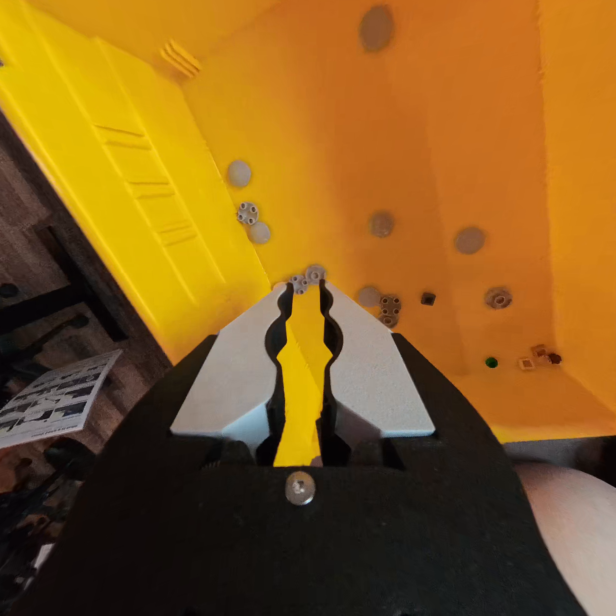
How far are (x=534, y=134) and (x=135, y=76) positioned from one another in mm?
209

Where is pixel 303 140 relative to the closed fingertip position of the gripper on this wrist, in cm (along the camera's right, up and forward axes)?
(-0.2, 8.9, 0.7)

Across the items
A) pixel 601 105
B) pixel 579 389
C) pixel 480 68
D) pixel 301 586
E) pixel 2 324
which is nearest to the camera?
pixel 301 586

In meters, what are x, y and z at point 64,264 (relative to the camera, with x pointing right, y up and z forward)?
(-1.072, 0.193, 1.140)

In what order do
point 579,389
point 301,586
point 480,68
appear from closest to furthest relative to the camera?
point 301,586
point 480,68
point 579,389

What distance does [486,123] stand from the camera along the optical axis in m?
0.14

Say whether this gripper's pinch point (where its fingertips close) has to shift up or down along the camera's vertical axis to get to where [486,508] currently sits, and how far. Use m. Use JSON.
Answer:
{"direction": "down", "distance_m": 0.053}

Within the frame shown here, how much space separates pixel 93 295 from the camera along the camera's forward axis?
3.844 feet

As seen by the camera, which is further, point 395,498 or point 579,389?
point 579,389

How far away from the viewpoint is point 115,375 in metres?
1.44

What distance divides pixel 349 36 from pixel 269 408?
18.5cm

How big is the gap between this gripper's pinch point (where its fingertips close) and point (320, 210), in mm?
58

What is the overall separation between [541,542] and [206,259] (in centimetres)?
16.1

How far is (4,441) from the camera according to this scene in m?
0.73

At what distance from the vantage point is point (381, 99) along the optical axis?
14.4 centimetres

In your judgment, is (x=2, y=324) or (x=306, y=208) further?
(x=2, y=324)

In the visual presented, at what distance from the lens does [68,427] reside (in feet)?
2.53

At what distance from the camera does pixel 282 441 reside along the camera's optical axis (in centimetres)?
17.7

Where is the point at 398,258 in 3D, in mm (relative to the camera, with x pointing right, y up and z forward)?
(62, 35, 179)

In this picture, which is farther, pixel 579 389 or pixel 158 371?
pixel 158 371

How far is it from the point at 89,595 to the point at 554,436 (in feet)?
0.73

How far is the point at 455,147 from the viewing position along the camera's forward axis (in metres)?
0.15

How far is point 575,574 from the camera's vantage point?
17.2 centimetres

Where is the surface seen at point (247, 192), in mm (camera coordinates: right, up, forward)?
(-42, 80, 180)

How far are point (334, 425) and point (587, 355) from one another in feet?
0.60

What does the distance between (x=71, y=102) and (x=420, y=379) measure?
6.50 inches

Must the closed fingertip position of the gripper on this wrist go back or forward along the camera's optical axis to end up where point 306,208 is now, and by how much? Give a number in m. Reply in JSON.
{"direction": "forward", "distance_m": 0.024}
